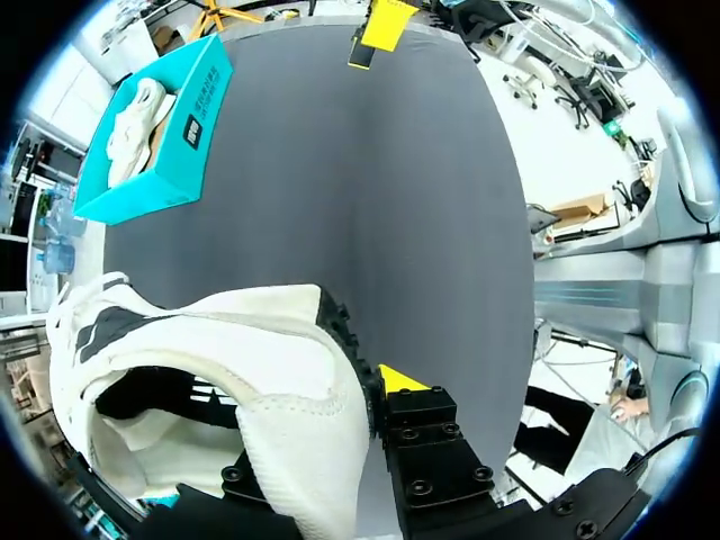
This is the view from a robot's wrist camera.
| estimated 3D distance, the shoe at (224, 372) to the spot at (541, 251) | 122 cm |
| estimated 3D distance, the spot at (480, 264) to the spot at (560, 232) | 103 cm |
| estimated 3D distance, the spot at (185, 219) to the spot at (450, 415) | 47 cm |
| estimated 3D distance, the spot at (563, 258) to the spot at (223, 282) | 97 cm |
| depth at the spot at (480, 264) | 40 cm |
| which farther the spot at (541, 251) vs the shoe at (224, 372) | the spot at (541, 251) |
